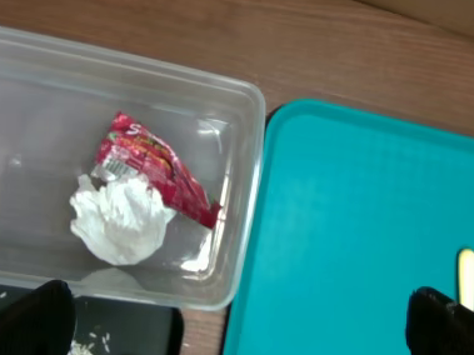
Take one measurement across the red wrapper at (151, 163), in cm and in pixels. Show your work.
Real span ~ 10.5 cm
Endpoints: (102, 141), (202, 187)
Span in the image = sqrt((202 - 102)**2 + (187 - 141)**2) = 110 px
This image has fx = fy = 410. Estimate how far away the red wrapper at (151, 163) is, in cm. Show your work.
Distance = focal length * real span / span in the image = 410 * 10.5 / 110 = 39.1 cm
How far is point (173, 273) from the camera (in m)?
0.40
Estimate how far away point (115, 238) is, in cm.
36.2
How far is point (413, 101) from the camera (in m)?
0.48
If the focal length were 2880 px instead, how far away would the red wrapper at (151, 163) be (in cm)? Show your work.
Distance = focal length * real span / span in the image = 2880 * 10.5 / 110 = 274.9 cm
